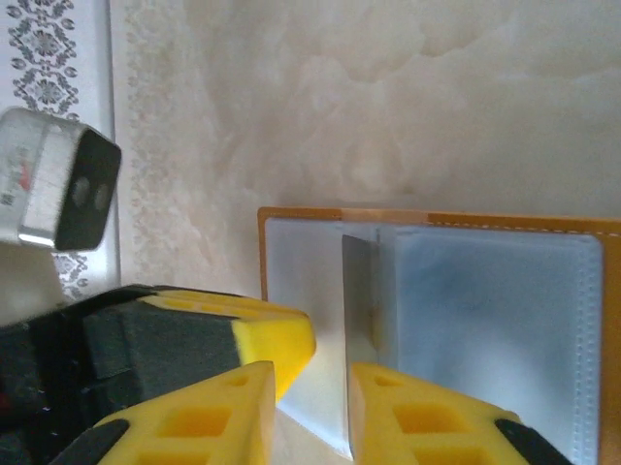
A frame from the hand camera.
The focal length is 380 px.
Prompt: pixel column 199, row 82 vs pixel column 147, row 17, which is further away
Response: Pixel column 147, row 17.

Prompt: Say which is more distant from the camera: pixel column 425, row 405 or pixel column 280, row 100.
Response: Pixel column 280, row 100.

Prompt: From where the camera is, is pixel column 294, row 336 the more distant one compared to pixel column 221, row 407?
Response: Yes.

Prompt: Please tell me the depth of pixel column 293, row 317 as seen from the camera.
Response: 14.3 cm.

